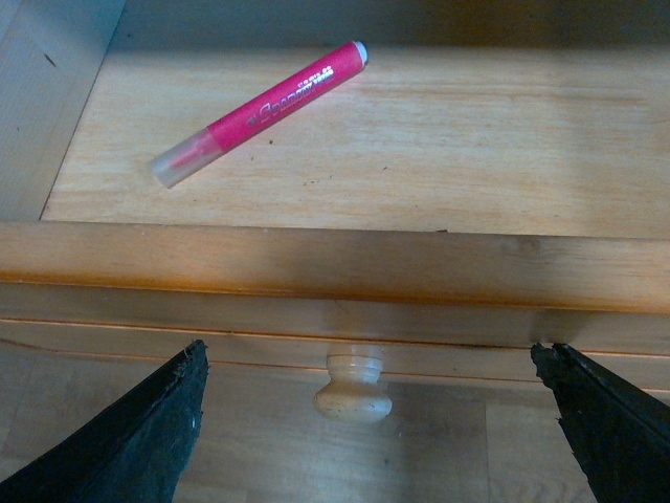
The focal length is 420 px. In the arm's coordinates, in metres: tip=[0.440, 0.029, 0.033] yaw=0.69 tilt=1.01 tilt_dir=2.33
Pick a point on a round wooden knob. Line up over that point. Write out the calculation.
Round wooden knob: pixel (353, 387)
Where the gripper would land: (368, 350)
Offset right in the image ≈ -0.006 m
Offset up in the image ≈ -0.004 m
Image right, in the arm's axes = (cos(yaw), sin(yaw)) = (cos(0.69), sin(0.69)) = (0.771, 0.637)
Image up, in the arm's axes = (-sin(yaw), cos(yaw)) = (-0.637, 0.771)
Move = offset right × image right + offset up × image up = -0.006 × (0.771, 0.637) + (-0.004) × (-0.637, 0.771) = (-0.002, -0.007) m
Target = tip + move = (0.440, 0.029) + (-0.002, -0.007) = (0.438, 0.022) m
Length of the move = √((-0.002)² + (-0.007)²) = 0.007 m
Already lined up (within 0.02 m)? 0.007 < 0.02, so yes
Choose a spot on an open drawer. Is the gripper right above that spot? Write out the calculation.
Open drawer: pixel (315, 263)
Where the gripper would land: (368, 350)
Offset right in the image ≈ -0.009 m
Offset up in the image ≈ 0.009 m
Image right, in the arm's axes = (cos(yaw), sin(yaw)) = (cos(0.69), sin(0.69)) = (0.771, 0.637)
Image up, in the arm's axes = (-sin(yaw), cos(yaw)) = (-0.637, 0.771)
Move = offset right × image right + offset up × image up = -0.009 × (0.771, 0.637) + 0.009 × (-0.637, 0.771) = (-0.013, 0.001) m
Target = tip + move = (0.440, 0.029) + (-0.013, 0.001) = (0.427, 0.030) m
Length of the move = √((-0.013)² + 0.001²) = 0.013 m
Lined up (within 0.02 m)? 0.013 < 0.02, so yes
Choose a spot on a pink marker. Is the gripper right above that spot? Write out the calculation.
Pink marker: pixel (263, 110)
Where the gripper would land: (368, 350)
Offset right in the image ≈ -0.052 m
Offset up in the image ≈ 0.139 m
Image right, in the arm's axes = (cos(yaw), sin(yaw)) = (cos(0.69), sin(0.69)) = (0.771, 0.637)
Image up, in the arm's axes = (-sin(yaw), cos(yaw)) = (-0.637, 0.771)
Move = offset right × image right + offset up × image up = -0.052 × (0.771, 0.637) + 0.139 × (-0.637, 0.771) = (-0.129, 0.074) m
Target = tip + move = (0.440, 0.029) + (-0.129, 0.074) = (0.311, 0.103) m
Length of the move = √((-0.129)² + 0.074²) = 0.149 m
Lined up (within 0.02 m)? 0.149 ≥ 0.02, so no
